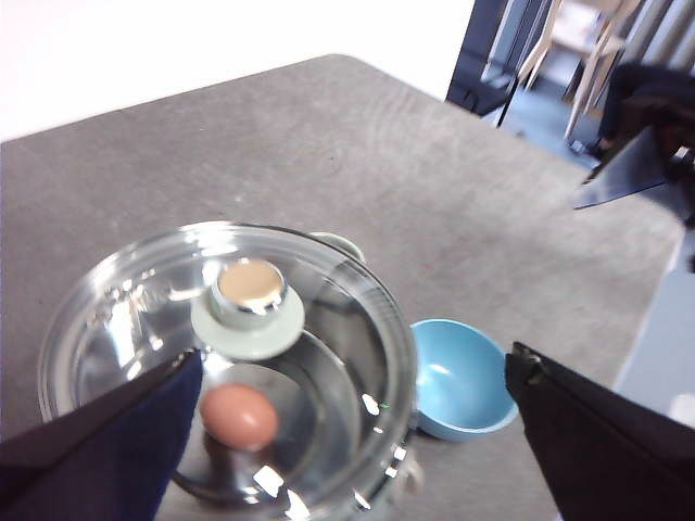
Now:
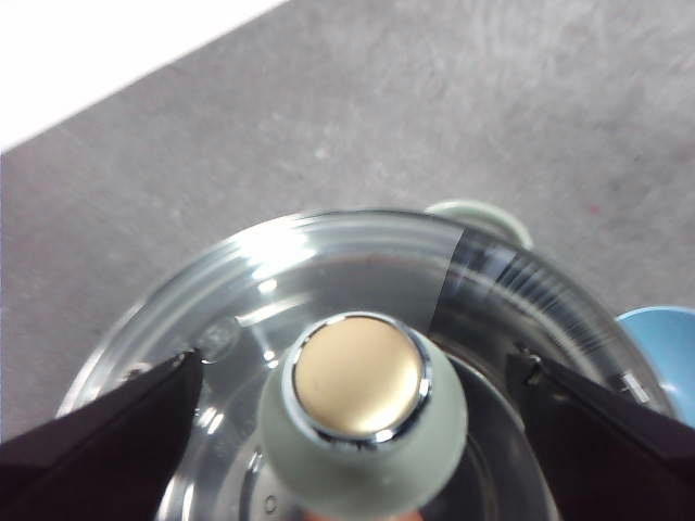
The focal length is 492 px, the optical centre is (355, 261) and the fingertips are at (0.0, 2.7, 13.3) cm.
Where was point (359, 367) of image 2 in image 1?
[252, 283]
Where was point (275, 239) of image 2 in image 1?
[208, 235]
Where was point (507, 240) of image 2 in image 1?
[347, 254]
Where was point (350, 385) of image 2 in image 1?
[247, 289]
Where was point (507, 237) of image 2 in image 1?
[349, 253]
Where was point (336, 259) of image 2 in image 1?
[248, 255]
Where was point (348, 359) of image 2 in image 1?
[247, 280]
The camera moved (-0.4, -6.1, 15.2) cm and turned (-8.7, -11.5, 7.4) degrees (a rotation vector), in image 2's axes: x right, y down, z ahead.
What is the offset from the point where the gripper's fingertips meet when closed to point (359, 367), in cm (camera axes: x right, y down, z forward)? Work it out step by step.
Match in image 1: (252, 283)
Lens distortion: small
With the camera's turn undone = (252, 283) rotated by (8.7, 11.5, -7.4) degrees = (351, 215)
Shift in y = 215 - 367 = -152 px
Pixels from centre = 215 - 261 = -46 px
Depth = (focal length × move down - pixels from centre × move ahead) / shift = (492 × (-6.1) - (-46) × 15.2) / (-152) = (-3001.2 - (-699.2)) / (-152) = -2302 / (-152) = 15.1 cm
Right of the camera = (x - centre x) × depth / focal length = (359 - 355) × 15.1 / 492 = 0.1 cm
Down from the camera = (y - centre y) × depth / focal length = (367 - 261) × 15.1 / 492 = 3.3 cm
Offset = (right, down, depth) - fingertips = (0.1, 3.3, 15.1) - (0.0, 2.7, 13.3) = (0.1, 0.6, 1.8) cm
Would the fingertips close on that exact spot? no
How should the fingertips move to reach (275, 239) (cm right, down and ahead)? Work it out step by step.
Match in image 1: (208, 235)
Lens distortion: small
With the camera's turn undone = (208, 235) rotated by (8.7, 11.5, -7.4) degrees = (302, 174)
Shift in y = 174 - 239 = -65 px
Pixels from centre = 174 - 261 = -87 px
Depth = (focal length × move down - pixels from centre × move ahead) / shift = (492 × (-6.1) - (-87) × 15.2) / (-65) = (-3001.2 - (-1322.4)) / (-65) = -1678.8 / (-65) = 25.8 cm
Right of the camera = (x - centre x) × depth / focal length = (275 - 355) × 25.8 / 492 = -4.2 cm
Down from the camera = (y - centre y) × depth / focal length = (239 - 261) × 25.8 / 492 = -1.2 cm
Offset = (right, down, depth) - fingertips = (-4.2, -1.2, 25.8) - (0.0, 2.7, 13.3) = (-4.2, -3.9, 12.5) cm
Would the fingertips close on that exact spot? no
